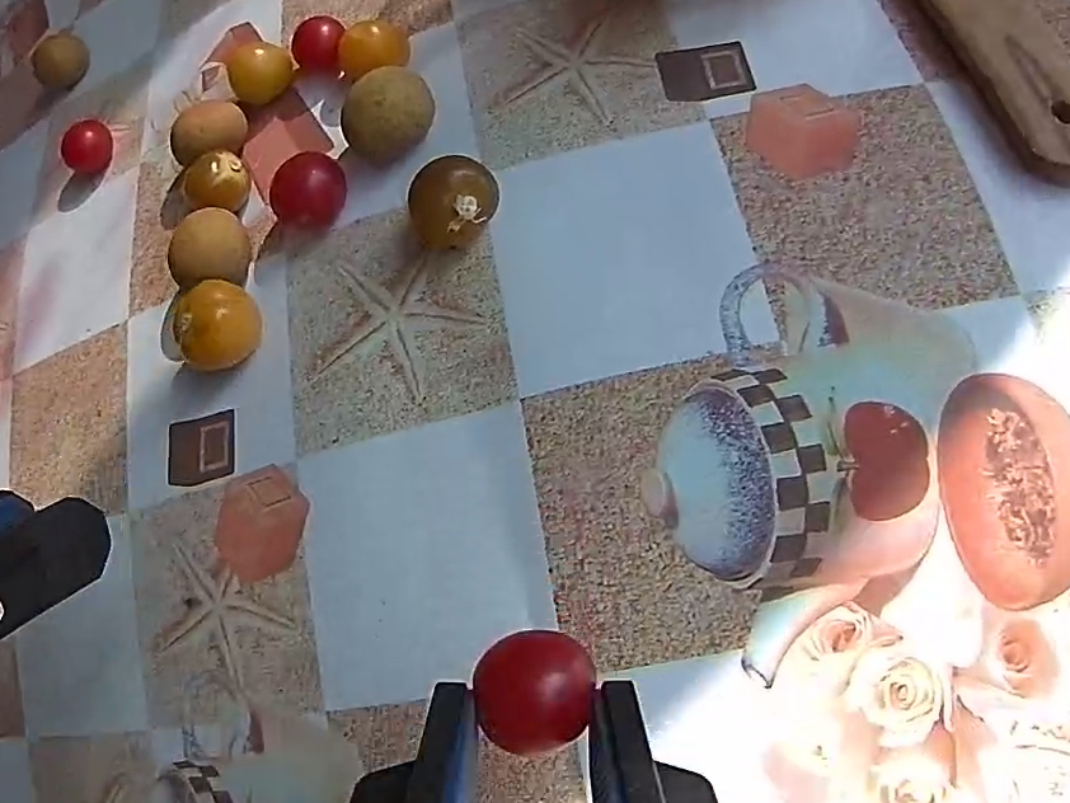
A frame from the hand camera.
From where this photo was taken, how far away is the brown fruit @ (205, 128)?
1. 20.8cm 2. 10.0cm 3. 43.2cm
1

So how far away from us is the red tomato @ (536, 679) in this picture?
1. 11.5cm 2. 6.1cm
1

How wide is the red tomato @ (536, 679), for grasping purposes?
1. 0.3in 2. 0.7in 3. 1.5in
2

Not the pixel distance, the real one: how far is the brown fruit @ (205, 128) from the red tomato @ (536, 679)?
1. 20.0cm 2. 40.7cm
1

